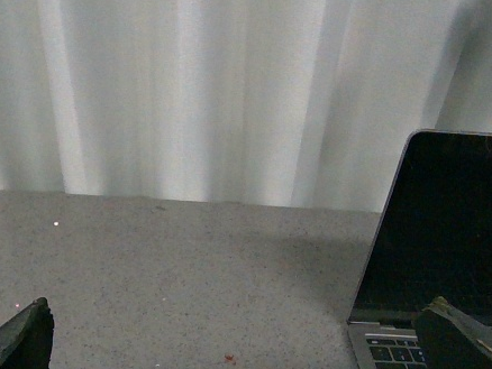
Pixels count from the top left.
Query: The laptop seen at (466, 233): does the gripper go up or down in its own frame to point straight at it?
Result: The gripper should go down.
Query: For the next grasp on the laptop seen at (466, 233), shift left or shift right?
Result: From what I can see, right.
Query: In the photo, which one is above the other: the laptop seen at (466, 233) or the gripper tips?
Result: In the photo, the laptop seen at (466, 233) is above the gripper tips.
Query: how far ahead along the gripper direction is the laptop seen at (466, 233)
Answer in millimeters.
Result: Still 235 mm.
